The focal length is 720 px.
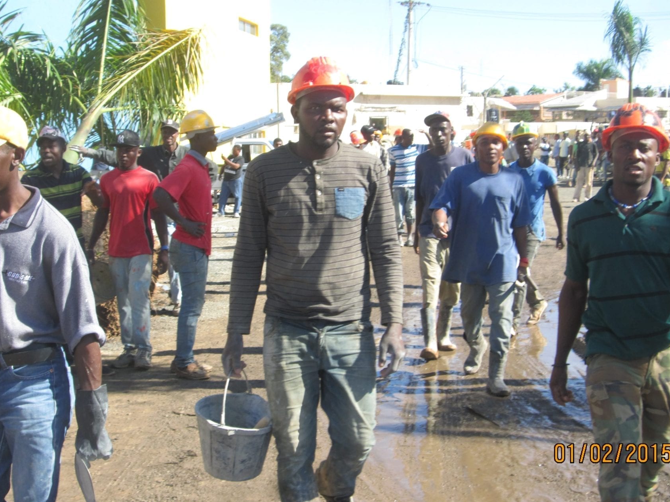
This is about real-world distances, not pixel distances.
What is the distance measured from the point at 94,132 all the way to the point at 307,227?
7.97 metres

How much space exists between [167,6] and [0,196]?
1886cm

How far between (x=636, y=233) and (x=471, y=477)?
187 centimetres

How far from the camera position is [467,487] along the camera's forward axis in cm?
417

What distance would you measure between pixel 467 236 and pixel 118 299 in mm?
3044

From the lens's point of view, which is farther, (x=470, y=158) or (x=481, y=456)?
(x=470, y=158)

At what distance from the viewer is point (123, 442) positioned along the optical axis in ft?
15.9

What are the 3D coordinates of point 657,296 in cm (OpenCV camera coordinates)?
(141, 20, 318)

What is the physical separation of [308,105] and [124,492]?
8.14ft

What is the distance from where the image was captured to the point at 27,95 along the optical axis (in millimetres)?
9236

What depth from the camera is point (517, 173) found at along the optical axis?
18.6ft

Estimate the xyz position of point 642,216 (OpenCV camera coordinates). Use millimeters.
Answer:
(1355, -151, 3209)

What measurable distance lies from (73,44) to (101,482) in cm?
758

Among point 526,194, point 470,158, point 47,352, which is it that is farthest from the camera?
point 470,158

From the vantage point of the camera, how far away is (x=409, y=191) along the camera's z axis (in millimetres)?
12585

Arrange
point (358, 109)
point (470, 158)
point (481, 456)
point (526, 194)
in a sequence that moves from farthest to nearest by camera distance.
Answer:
point (358, 109), point (470, 158), point (526, 194), point (481, 456)

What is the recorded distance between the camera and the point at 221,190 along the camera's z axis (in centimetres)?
1795

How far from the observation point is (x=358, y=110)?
34848mm

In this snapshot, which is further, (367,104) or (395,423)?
(367,104)

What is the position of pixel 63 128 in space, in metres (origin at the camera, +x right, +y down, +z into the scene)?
(-3.74, -1.69, 9.91)

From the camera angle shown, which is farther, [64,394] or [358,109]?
[358,109]

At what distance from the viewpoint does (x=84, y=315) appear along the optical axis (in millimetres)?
2761

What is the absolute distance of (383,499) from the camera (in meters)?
4.03
